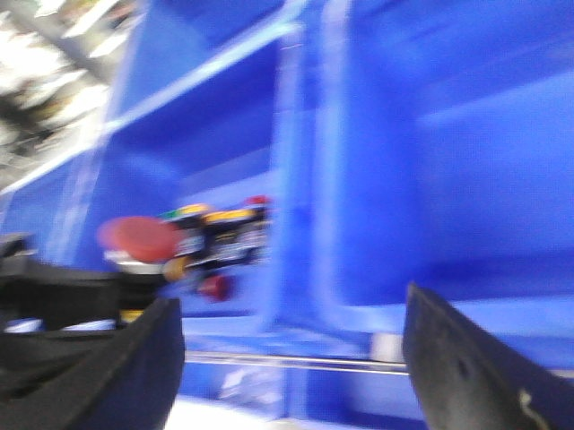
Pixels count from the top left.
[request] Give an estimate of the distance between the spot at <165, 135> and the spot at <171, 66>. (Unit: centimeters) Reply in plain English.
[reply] The spot at <165, 135> and the spot at <171, 66> are 25.7 cm apart.
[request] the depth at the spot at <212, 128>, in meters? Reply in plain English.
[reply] The camera sees the spot at <212, 128> at a depth of 0.651 m.
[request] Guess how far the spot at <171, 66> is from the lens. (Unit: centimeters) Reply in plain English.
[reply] The spot at <171, 66> appears at a camera distance of 87.6 cm.
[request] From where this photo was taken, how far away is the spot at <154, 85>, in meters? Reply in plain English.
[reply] The range from the camera to the spot at <154, 85> is 0.835 m.
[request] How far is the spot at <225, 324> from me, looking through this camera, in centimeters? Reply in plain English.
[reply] The spot at <225, 324> has a depth from the camera of 36.9 cm.
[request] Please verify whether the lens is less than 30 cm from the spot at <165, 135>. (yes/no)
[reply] No.
